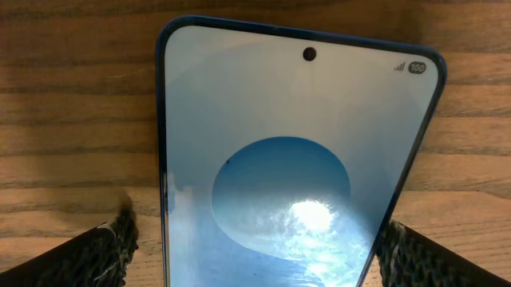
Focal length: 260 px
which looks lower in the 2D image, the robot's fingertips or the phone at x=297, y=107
The robot's fingertips
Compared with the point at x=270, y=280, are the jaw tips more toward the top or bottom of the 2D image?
Top
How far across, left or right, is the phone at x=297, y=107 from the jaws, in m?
Right 0.012 m
